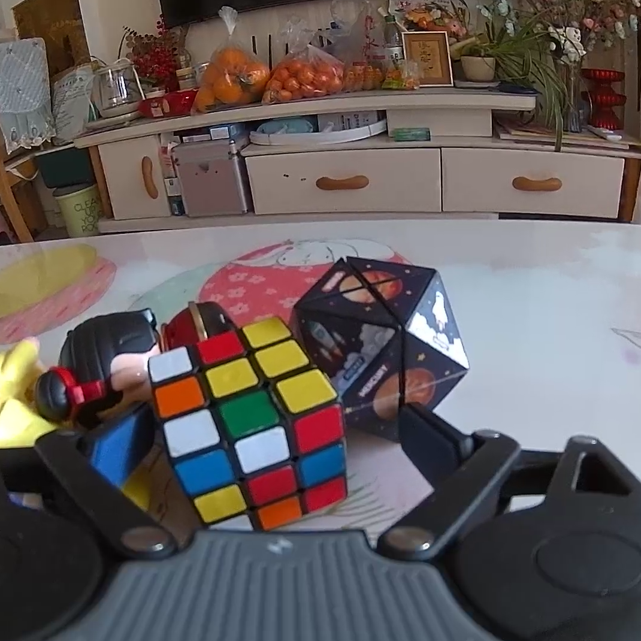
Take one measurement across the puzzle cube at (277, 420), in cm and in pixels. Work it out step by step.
True size ≈ 4.1 cm
Endpoints: (169, 456), (339, 401)
Size in the image = √((339 - 169)² + (456 - 401)²) = 179 px
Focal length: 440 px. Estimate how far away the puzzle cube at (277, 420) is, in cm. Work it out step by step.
Depth = focal length × true size / size in the image = 440 × 4.1 / 179 = 10.1 cm
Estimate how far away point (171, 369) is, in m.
0.115
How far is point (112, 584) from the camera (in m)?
0.046
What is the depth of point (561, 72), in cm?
89.2
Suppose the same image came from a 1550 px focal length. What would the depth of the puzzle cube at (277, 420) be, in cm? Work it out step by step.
Depth = focal length × true size / size in the image = 1550 × 4.1 / 179 = 35.5 cm
